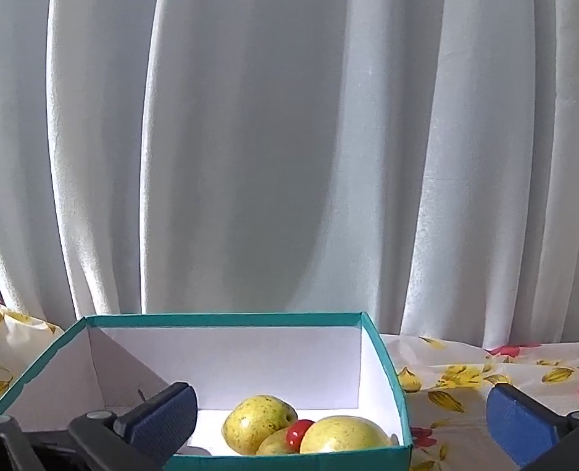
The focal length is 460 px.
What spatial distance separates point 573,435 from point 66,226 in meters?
0.572

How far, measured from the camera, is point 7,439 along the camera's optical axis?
0.071m

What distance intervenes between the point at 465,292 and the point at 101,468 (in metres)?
0.552

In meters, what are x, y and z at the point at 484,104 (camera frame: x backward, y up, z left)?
(-0.490, 0.158, -0.223)

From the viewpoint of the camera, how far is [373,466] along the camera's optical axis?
229mm

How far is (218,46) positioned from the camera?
495 mm

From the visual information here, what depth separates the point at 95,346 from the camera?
17.14 inches

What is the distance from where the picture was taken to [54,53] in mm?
462

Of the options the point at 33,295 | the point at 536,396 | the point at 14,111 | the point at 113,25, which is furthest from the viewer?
the point at 33,295

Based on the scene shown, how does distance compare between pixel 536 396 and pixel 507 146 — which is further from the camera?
pixel 507 146

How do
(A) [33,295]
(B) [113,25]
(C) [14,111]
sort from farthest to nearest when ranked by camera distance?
(A) [33,295], (C) [14,111], (B) [113,25]

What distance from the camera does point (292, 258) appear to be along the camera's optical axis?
0.575m

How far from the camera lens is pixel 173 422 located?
108 millimetres

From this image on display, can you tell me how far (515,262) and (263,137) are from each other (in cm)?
34.9

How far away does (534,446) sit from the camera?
88 mm

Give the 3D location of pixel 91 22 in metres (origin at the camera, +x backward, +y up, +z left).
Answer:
(-0.475, 0.257, 0.242)

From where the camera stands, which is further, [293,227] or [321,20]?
[293,227]

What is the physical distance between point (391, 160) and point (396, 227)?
0.279 ft

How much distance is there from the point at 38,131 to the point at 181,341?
0.366 m

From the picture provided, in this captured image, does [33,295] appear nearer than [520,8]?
No

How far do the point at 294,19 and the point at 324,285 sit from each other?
12.97 inches

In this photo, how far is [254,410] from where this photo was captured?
1.170 ft

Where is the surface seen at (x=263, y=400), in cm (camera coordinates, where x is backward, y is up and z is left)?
(-36.6, -13.6, 2.4)
